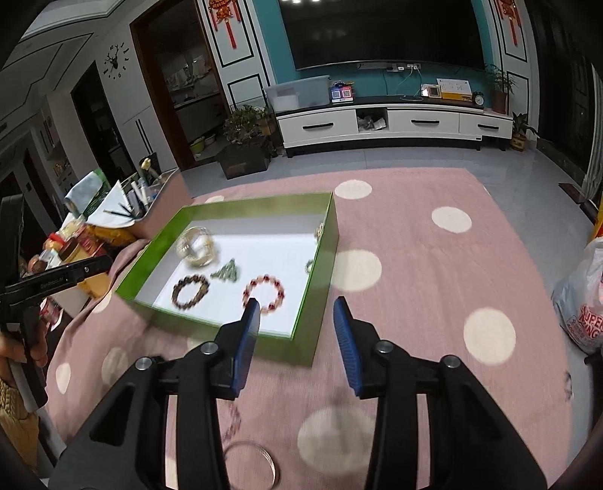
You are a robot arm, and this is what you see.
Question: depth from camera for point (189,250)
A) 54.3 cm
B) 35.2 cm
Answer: B) 35.2 cm

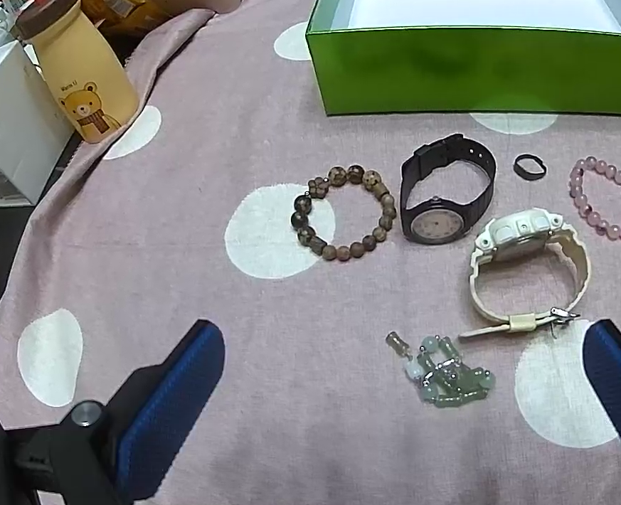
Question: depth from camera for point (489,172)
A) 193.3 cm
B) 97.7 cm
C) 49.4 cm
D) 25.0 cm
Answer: D) 25.0 cm

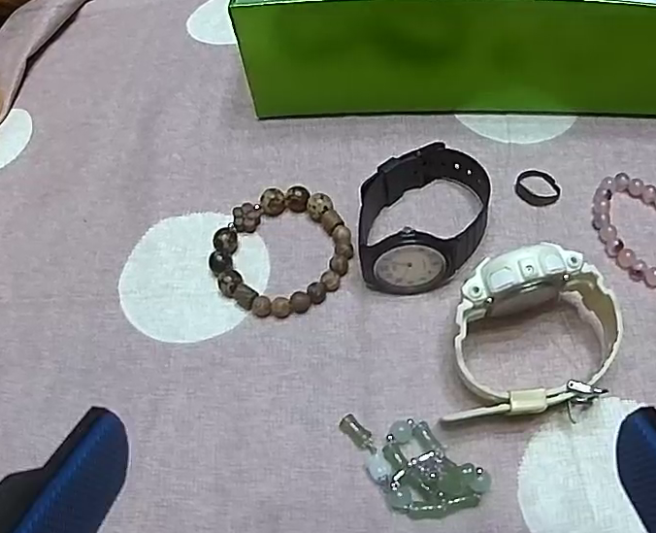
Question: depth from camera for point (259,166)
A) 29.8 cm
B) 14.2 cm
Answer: A) 29.8 cm

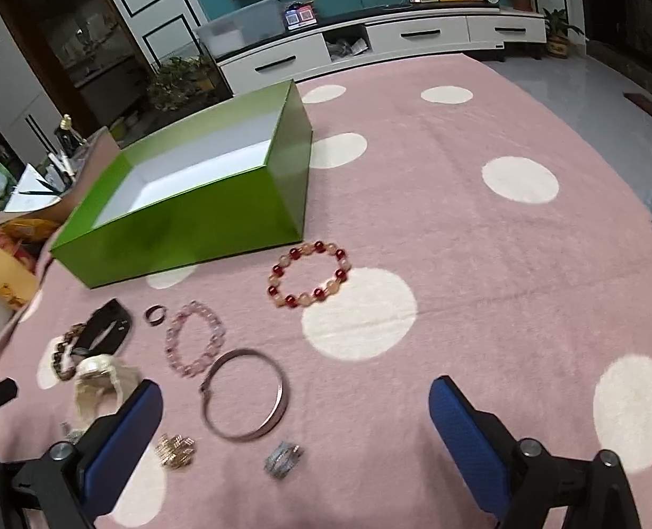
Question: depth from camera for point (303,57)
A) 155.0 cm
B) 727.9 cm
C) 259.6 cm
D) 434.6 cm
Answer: A) 155.0 cm

